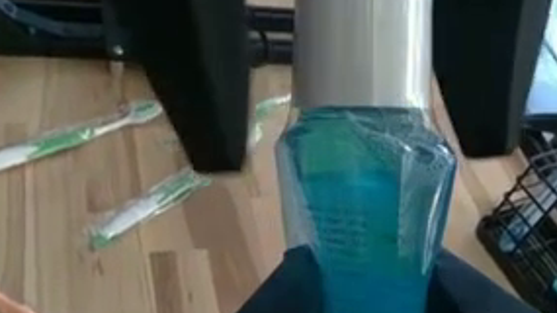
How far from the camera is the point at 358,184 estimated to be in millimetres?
94

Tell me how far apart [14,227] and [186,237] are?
5.01 inches

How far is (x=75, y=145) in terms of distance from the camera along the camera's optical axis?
1.789 feet

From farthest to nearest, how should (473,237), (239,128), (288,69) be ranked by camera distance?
(288,69) → (473,237) → (239,128)

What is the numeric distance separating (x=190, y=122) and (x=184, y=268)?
412 millimetres

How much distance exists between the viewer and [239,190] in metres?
0.56

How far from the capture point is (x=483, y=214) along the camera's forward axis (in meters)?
0.60

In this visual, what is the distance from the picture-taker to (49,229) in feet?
1.60

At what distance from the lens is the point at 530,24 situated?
122 mm

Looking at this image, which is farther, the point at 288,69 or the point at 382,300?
the point at 288,69

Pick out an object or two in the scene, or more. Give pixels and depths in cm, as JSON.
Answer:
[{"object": "white cap", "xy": [360, 34], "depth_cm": 9.5}]

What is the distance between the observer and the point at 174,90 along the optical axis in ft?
0.31

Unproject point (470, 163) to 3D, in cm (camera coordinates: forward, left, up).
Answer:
(64.6, -19.9, -0.7)

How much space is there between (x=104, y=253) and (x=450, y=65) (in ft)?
1.31

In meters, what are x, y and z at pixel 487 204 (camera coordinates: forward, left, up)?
(0.613, -0.207, -0.047)

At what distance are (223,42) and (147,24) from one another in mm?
12

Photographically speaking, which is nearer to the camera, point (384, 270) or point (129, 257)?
point (384, 270)

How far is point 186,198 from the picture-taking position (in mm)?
536
